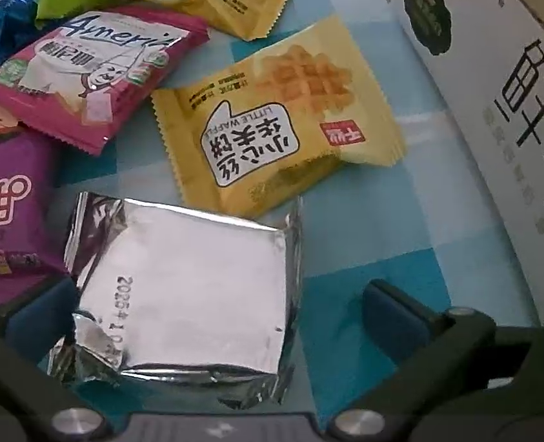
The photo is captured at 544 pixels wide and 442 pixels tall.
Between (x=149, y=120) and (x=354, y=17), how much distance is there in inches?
4.31

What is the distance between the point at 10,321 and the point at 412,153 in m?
0.153

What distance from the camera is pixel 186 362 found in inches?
4.65

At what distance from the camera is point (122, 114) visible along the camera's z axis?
6.46 inches

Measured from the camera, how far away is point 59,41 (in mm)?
181

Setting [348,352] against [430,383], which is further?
[348,352]

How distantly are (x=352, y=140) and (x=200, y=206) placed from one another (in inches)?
2.32

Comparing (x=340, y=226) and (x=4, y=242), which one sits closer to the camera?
(x=4, y=242)

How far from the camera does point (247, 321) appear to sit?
0.124 meters

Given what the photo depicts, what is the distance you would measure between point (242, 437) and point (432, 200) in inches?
5.49

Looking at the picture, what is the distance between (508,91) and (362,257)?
77 mm

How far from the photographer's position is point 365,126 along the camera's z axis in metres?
0.171

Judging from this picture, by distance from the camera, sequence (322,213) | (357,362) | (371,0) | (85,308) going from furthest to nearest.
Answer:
(371,0) → (322,213) → (357,362) → (85,308)

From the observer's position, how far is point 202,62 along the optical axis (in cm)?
20.1

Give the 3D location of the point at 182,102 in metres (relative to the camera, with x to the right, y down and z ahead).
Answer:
(-0.035, -0.047, 0.185)

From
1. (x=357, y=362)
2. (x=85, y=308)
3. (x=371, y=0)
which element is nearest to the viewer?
(x=85, y=308)

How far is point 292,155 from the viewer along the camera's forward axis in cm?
16.5

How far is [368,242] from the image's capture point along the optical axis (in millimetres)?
169

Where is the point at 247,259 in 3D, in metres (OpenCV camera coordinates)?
(-0.007, 0.011, 0.131)

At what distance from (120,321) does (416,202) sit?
113 mm

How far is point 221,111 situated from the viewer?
17.6cm

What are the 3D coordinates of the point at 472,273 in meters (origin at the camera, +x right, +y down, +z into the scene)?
(0.073, 0.020, 0.164)
